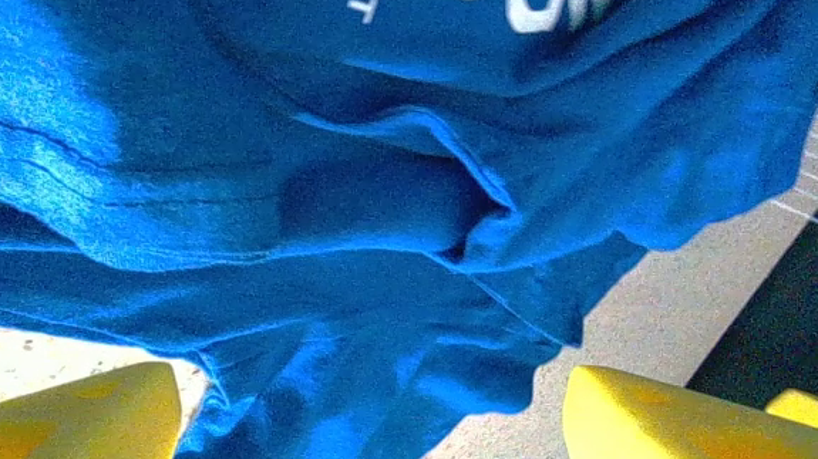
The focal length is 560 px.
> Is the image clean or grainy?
It's grainy, with visible noise and strong colours.
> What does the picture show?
A crumpled blue garment with some white lettering lies on a pale surface, with yellow gripper fingers at the bottom edge.
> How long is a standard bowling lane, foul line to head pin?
60 feet, about 18.3 metres
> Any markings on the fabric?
Yes, there is partly visible white lettering near the top.
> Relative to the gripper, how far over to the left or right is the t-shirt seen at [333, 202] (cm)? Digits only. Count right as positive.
-1.0
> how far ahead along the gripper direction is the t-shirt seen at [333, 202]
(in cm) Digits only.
5.6
